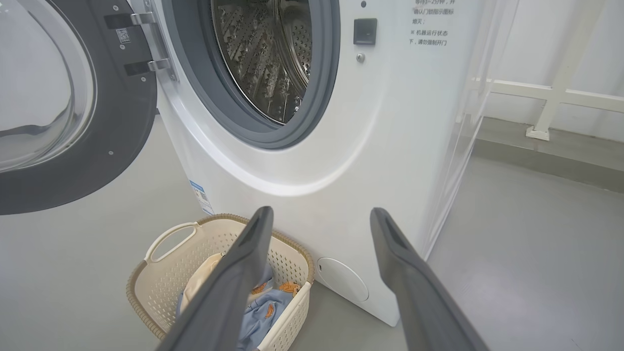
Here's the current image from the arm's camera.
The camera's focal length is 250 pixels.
Q: Quick one: depth of the washing machine door at (119, 145)?
A: The washing machine door at (119, 145) has a depth from the camera of 46.9 cm.
Q: The blue-grey gasket at (327, 95) — depth?
A: The scene depth at the blue-grey gasket at (327, 95) is 30.7 cm.
Q: How do pixel (118, 111) and pixel (448, 264) compare, which is closer to the camera?
A: Measured from the camera, the closer of pixel (118, 111) and pixel (448, 264) is pixel (118, 111).
Q: Is it more than 30 cm from the camera to pixel (540, 313)?
A: Yes
Q: Which would the camera see as farther away: pixel (583, 231) or pixel (520, 47)?
A: Looking at pixel (583, 231) and pixel (520, 47), the one further back is pixel (520, 47).
